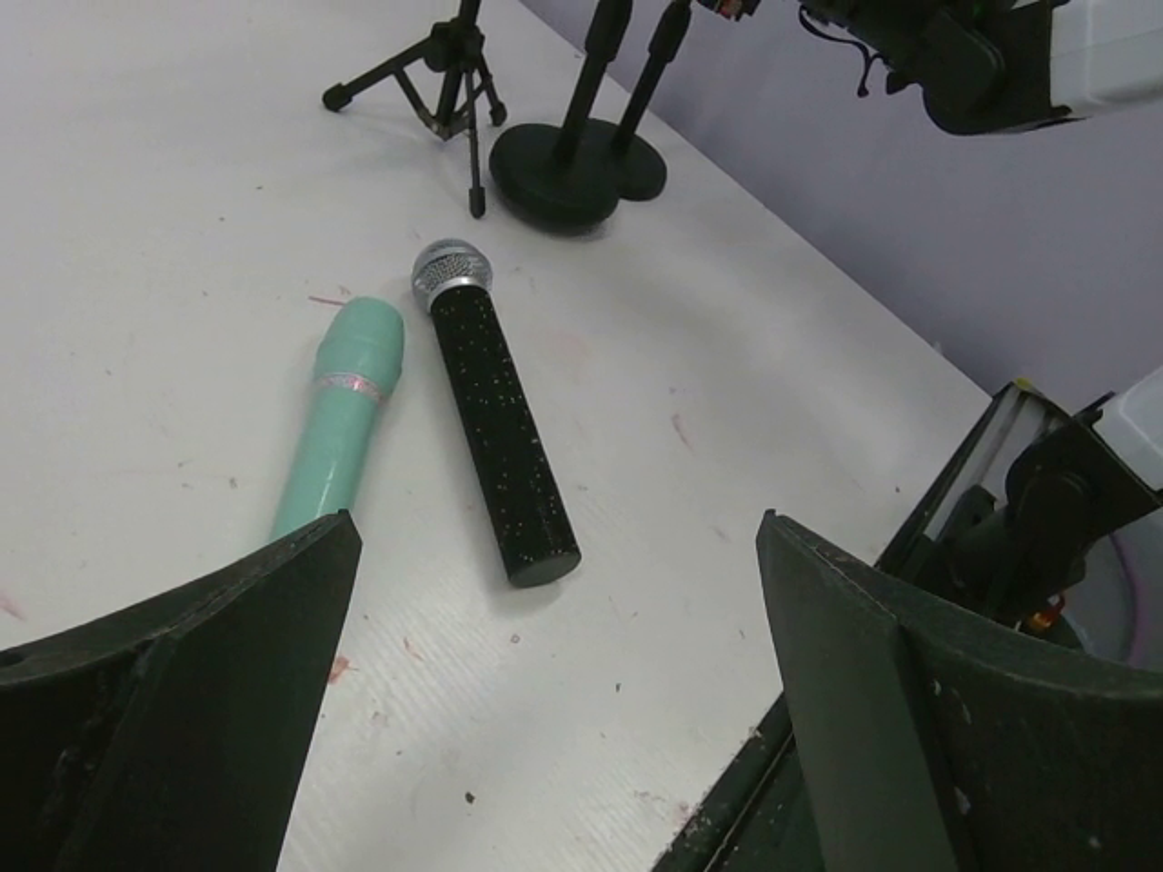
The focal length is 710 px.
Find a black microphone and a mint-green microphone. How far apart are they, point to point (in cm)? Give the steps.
Black microphone: at (449, 273), depth ~ 43.4 cm
Mint-green microphone: at (360, 349), depth ~ 37.5 cm
Difference across the image ~ 6.5 cm
Depth difference = 43.4 - 37.5 = 5.9 cm
Distance = sqrt(difference across the image**2 + depth difference**2) = sqrt(6.5**2 + 5.9**2) = 8.8 cm
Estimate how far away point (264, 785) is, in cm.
10.9
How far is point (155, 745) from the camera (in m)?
0.081
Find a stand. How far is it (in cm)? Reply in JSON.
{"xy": [449, 49], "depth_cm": 51.6}
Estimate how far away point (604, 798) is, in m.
0.323
